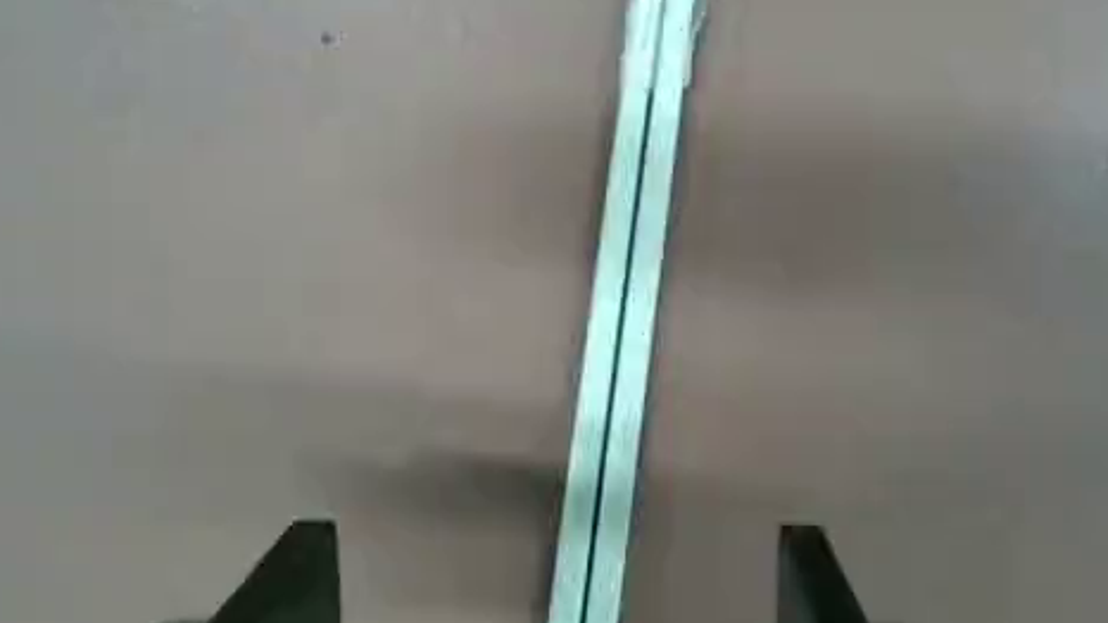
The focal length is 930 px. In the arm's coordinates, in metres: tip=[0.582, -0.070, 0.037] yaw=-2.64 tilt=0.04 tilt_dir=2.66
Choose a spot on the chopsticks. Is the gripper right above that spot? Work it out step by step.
Chopsticks: pixel (628, 315)
Going straight down, the gripper lands at: (569, 469)
Offset right in the image ≈ 0.012 m
Offset up in the image ≈ 0.033 m
Image right, in the arm's axes = (cos(yaw), sin(yaw)) = (cos(-2.64), sin(-2.64)) = (-0.877, -0.481)
Image up, in the arm's axes = (-sin(yaw), cos(yaw)) = (0.481, -0.877)
Move = offset right × image right + offset up × image up = 0.012 × (-0.877, -0.481) + 0.033 × (0.481, -0.877) = (0.005, -0.035) m
New position = tip + move = (0.582, -0.070) + (0.005, -0.035) = (0.587, -0.105) m
Length of the move = √(0.005² + (-0.035)²) = 0.035 m
Lined up (within 0.02 m)? 0.035 ≥ 0.02, so no
